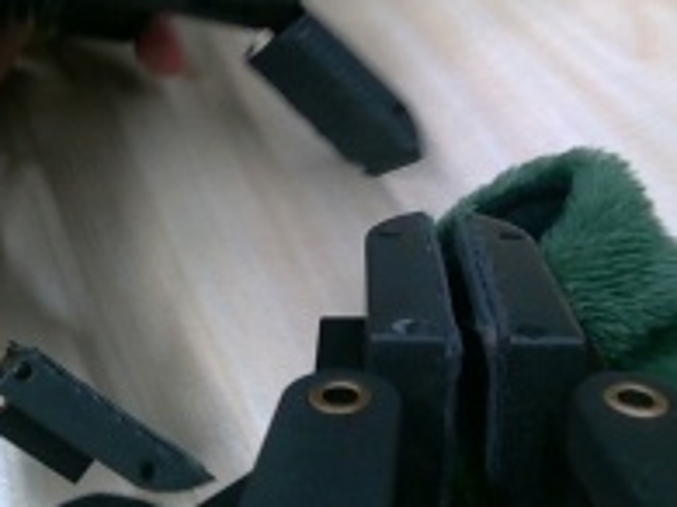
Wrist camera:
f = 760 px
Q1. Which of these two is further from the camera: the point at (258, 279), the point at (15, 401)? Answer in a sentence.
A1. Seen from the camera, of the point at (258, 279) and the point at (15, 401) the further one is the point at (258, 279).

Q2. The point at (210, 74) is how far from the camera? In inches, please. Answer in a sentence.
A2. The point at (210, 74) appears at a camera distance of 8.3 inches.

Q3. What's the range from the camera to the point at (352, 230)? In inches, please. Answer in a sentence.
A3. The point at (352, 230) sits 7.1 inches from the camera.

